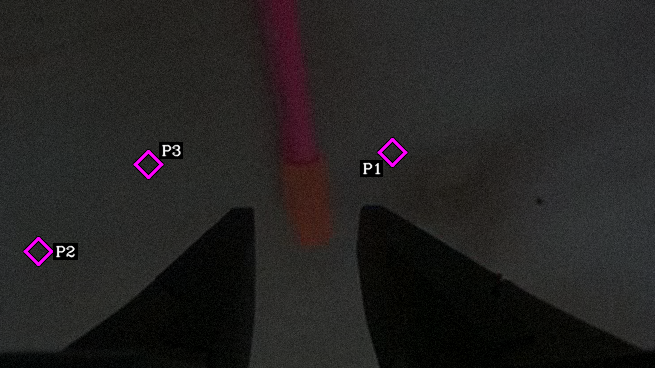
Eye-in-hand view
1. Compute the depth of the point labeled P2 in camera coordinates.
0.130 metres
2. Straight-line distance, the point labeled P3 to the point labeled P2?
0.035 metres
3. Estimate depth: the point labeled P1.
0.144 metres
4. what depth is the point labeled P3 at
0.127 metres
